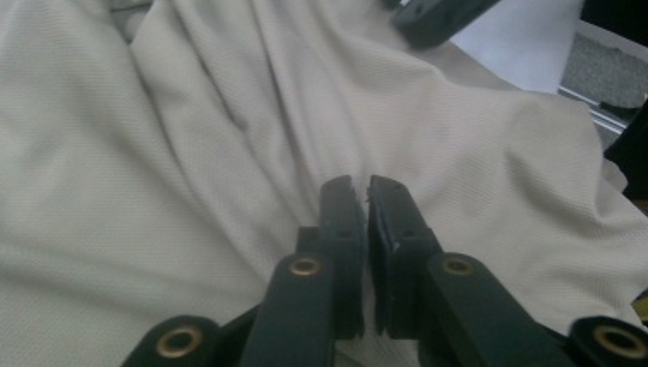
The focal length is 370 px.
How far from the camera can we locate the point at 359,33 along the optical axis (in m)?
0.135

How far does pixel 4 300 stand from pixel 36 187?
0.033 m

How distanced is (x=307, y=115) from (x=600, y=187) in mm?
97

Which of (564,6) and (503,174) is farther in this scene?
(564,6)

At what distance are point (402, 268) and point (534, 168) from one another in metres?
0.066

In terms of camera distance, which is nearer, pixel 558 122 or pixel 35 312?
pixel 35 312

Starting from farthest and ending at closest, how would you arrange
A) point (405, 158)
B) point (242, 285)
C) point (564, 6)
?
point (564, 6), point (405, 158), point (242, 285)

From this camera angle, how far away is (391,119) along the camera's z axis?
121mm

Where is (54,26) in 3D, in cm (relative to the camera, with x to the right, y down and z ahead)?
(-8.0, -4.6, 10.9)

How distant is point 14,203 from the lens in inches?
3.63

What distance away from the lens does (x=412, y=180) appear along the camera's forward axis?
0.360 ft

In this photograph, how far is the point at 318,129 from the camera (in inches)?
4.34

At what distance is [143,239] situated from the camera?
0.094m

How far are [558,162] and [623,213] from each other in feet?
0.080

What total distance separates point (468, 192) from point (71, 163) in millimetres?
111

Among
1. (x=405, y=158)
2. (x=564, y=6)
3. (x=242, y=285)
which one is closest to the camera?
(x=242, y=285)

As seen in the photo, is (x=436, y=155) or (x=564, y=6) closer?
(x=436, y=155)

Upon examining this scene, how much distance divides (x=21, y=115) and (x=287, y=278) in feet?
0.302

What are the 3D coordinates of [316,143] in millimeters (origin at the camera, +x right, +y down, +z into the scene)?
(-2, -12, 108)

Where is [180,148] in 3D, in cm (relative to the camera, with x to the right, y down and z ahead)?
(-3.9, -1.0, 10.2)

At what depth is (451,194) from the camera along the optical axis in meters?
0.110

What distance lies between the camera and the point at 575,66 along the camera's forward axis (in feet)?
3.285

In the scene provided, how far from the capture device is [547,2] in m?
0.188
